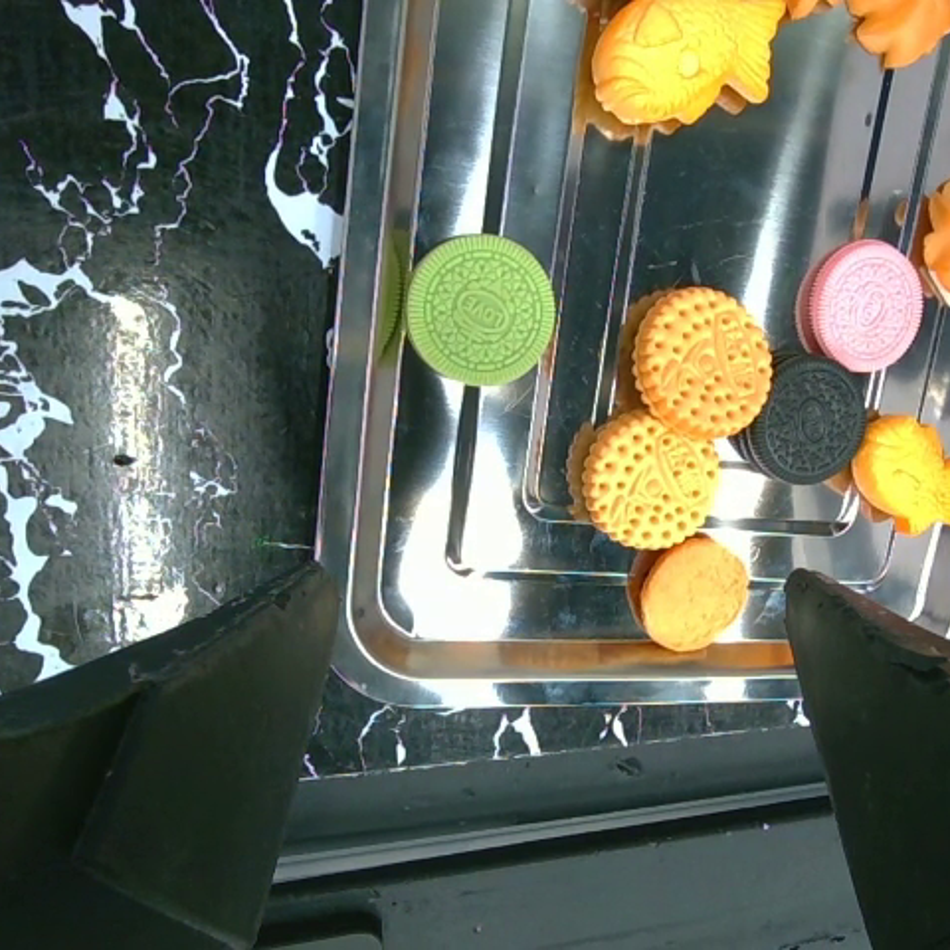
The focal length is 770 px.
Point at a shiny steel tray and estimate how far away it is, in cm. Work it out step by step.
Position in the image: (485, 598)
Edge pixels: (711, 113), (711, 699)
Apparent span = 699 - 113 = 586 px
Real span ≈ 20.1 cm
Depth = focal length · real span / apparent span = 770 · 20.1 / 586 = 26.4 cm
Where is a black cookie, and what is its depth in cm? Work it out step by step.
Position in the image: (802, 440)
Edge pixels: (783, 480), (836, 365)
Apparent span = √((836 - 783)² + (480 - 365)²) = 127 px
Real span ≈ 4.3 cm
Depth = focal length · real span / apparent span = 770 · 4.3 / 127 = 26.1 cm
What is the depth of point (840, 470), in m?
0.271
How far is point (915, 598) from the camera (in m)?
0.315
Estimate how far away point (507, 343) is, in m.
0.232
